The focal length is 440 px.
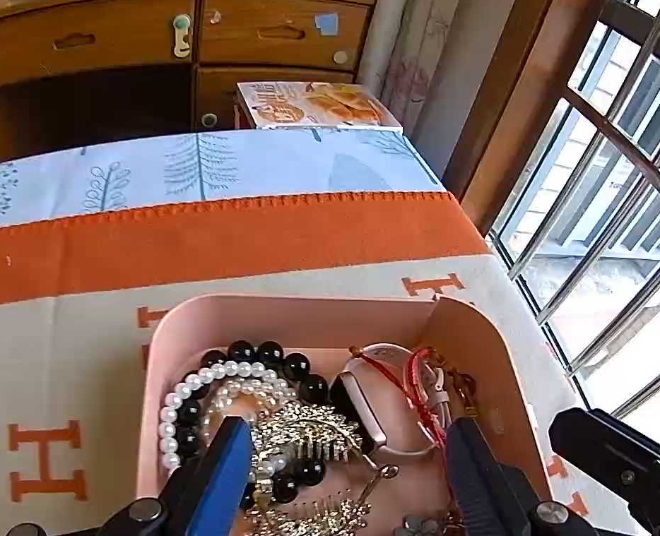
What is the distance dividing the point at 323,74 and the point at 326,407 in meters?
0.829

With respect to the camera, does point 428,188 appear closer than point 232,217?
No

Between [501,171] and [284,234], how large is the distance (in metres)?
0.633

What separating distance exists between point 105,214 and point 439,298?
244 mm

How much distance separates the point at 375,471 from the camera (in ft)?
0.635

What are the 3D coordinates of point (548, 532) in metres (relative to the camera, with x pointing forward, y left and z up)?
(0.061, -0.040, -0.047)

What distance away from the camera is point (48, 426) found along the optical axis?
7.30 inches

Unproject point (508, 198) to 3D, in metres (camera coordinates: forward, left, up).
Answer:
(0.825, -0.359, 0.149)

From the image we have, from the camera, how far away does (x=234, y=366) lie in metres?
0.214

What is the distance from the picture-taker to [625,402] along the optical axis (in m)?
0.540

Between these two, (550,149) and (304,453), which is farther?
(550,149)

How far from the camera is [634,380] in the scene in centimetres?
54.3

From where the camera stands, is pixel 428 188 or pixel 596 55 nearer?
pixel 428 188

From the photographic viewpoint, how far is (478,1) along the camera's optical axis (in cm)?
68.6

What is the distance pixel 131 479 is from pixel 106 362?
0.231 feet

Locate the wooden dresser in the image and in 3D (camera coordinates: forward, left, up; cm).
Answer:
(121, 49), at (71.5, 41.1, 44.4)

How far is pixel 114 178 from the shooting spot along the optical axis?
1.085 feet

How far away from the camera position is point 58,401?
197 mm
